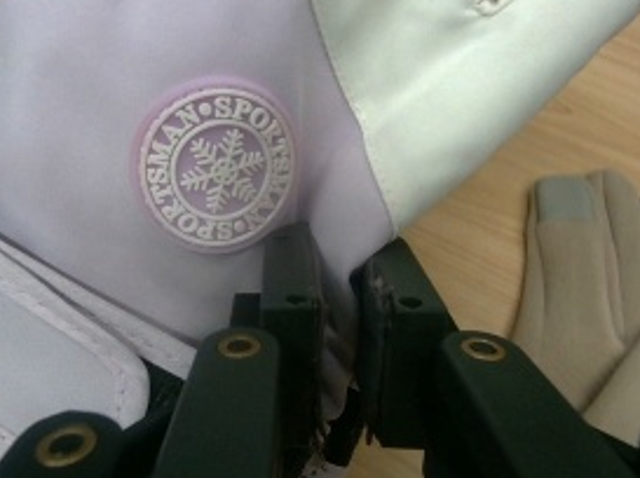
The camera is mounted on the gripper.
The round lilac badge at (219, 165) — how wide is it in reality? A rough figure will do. Approximately 1 in.
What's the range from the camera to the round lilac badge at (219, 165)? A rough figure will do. Approximately 4 in.
